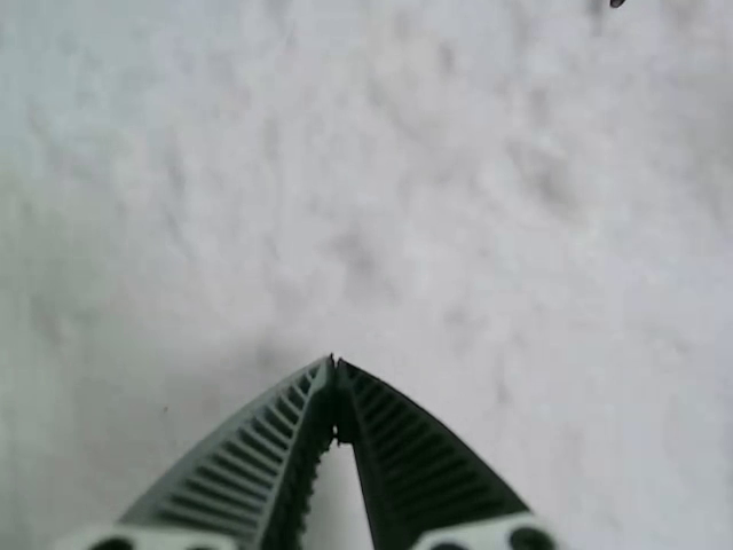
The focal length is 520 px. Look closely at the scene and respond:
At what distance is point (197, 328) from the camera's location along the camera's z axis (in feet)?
0.43

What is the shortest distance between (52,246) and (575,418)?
0.455 ft

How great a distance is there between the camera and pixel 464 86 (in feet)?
0.44

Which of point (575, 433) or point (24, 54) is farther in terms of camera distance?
point (24, 54)

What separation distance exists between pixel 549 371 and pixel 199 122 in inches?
4.26

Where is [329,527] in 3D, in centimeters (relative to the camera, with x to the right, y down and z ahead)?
(-0.6, 6.2, 12.5)

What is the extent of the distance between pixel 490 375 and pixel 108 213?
0.11m

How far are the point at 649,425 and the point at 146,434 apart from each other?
0.12 m

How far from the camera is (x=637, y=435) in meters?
0.12

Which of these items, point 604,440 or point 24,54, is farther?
point 24,54

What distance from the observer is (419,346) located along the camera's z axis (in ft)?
0.42

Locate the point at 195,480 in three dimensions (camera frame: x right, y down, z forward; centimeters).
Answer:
(-2.7, 3.6, 8.8)

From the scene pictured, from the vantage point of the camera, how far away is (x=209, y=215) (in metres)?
0.14

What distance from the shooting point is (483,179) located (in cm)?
13.0

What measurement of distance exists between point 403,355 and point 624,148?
0.07 m

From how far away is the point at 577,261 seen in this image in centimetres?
12.7

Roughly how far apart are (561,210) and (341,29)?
2.87 inches

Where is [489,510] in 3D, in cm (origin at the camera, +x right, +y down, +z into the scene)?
(2.1, 3.9, 8.4)

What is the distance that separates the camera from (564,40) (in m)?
0.13

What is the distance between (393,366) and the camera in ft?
0.42
